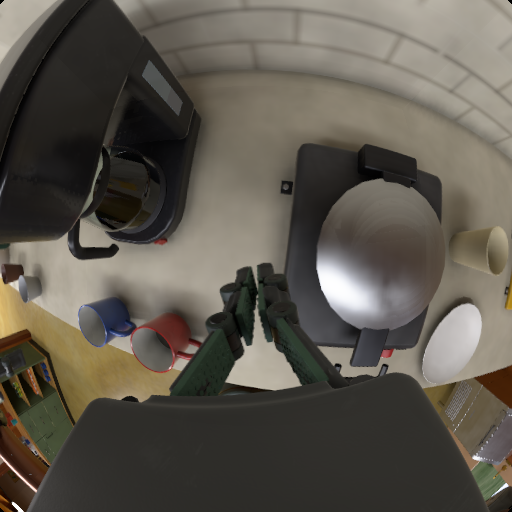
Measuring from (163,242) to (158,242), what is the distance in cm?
1.4

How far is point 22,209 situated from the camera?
0.277 ft

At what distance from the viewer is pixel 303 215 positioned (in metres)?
0.26

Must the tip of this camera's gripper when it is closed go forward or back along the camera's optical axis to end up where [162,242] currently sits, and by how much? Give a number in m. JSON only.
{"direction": "forward", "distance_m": 0.171}

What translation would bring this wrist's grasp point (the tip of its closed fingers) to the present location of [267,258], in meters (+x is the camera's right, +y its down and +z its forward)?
(0.017, -0.021, 0.169)

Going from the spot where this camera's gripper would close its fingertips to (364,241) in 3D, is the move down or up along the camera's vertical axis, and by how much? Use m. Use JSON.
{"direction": "up", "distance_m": 0.039}

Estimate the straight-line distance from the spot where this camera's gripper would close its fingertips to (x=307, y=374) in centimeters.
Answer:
10.2

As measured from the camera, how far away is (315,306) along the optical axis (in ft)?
0.87

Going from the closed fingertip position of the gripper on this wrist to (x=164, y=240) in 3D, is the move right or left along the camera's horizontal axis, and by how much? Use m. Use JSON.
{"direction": "left", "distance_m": 0.152}

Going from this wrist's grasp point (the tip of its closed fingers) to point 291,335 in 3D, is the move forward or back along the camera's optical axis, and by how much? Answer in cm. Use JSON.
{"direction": "back", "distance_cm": 8.3}

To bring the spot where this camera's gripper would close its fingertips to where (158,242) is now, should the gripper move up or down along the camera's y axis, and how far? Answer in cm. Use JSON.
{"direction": "up", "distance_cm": 4.6}

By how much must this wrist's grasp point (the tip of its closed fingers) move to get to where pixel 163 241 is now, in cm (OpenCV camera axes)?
(-15.5, -4.9, 16.9)

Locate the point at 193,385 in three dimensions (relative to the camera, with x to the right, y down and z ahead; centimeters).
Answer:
(-2.5, 5.2, 7.4)

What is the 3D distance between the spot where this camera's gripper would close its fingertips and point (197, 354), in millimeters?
89

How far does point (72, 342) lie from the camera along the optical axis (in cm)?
151.7

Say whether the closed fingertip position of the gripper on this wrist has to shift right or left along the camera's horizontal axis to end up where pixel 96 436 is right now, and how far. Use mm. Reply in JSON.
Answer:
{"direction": "left", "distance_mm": 40}

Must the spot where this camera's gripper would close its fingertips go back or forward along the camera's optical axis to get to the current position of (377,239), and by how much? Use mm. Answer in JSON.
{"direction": "forward", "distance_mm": 29}

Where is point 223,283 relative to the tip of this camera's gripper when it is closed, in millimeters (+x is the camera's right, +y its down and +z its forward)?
(-54, 20, 180)
